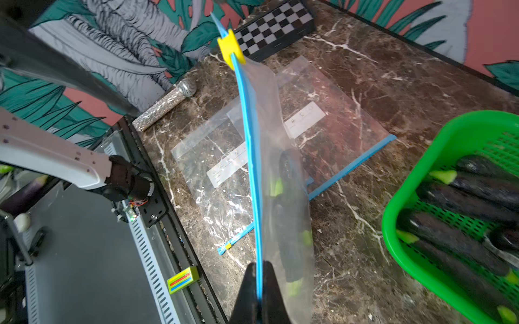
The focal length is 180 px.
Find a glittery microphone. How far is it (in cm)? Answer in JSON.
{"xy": [184, 90], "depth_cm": 56.4}
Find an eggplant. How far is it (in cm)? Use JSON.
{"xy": [435, 193], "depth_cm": 30.5}
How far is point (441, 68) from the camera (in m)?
0.403
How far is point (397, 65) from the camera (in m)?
0.434
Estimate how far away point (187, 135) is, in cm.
55.1
